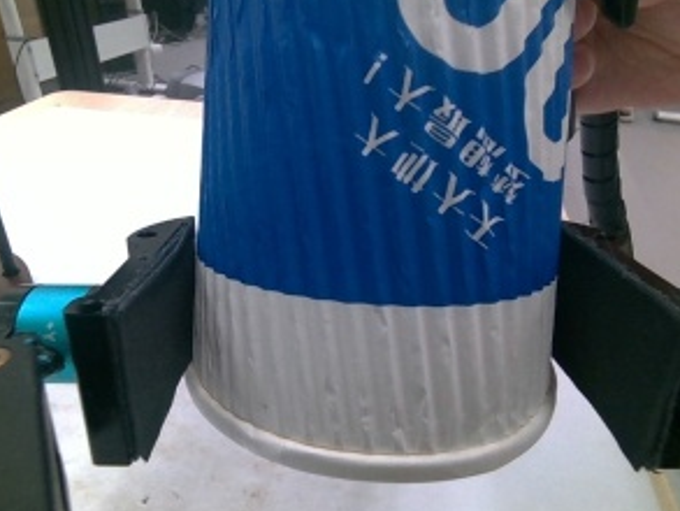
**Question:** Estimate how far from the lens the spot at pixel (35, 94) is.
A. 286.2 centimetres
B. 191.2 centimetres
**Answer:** B

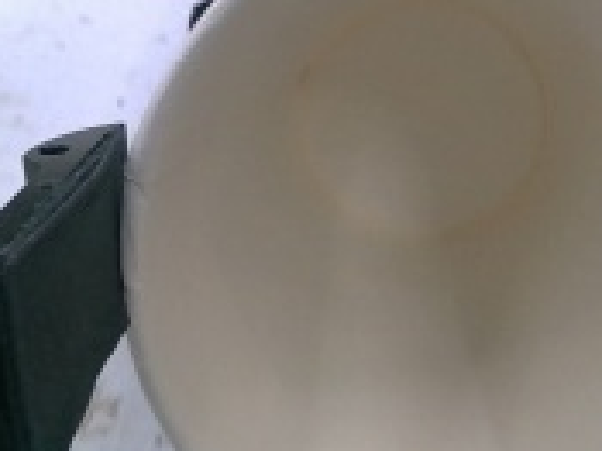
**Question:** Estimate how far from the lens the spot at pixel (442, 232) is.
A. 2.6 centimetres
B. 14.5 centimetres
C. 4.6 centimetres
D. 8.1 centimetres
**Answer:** B

